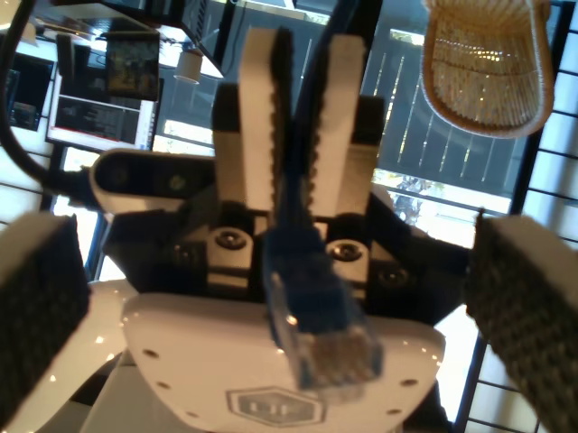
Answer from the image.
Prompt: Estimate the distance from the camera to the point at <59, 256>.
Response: 12cm

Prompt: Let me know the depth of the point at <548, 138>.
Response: 220cm

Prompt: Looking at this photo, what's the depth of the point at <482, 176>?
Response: 239cm

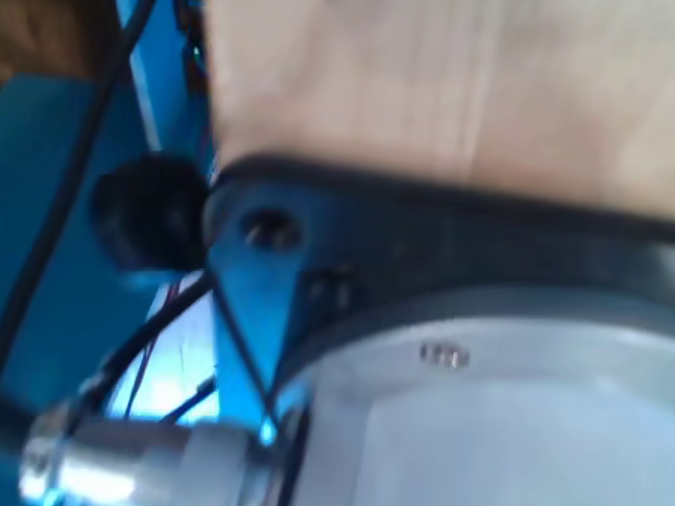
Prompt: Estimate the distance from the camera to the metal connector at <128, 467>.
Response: 17cm

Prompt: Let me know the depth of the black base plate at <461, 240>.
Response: 14cm

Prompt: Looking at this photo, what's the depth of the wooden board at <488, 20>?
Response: 12cm

